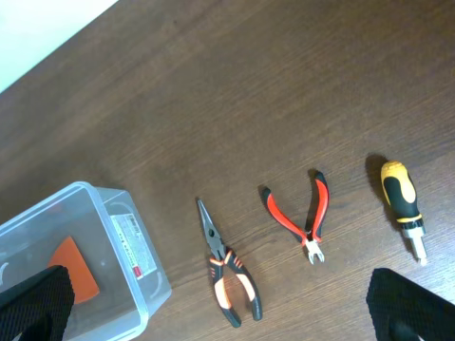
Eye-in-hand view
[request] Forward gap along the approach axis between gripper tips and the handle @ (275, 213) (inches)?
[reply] 9.9 inches
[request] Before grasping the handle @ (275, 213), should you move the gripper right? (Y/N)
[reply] Y
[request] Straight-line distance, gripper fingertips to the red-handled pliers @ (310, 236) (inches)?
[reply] 11.9 inches
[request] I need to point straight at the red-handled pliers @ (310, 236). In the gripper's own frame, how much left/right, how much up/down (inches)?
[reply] 4.2 inches to the right, then 6.2 inches down
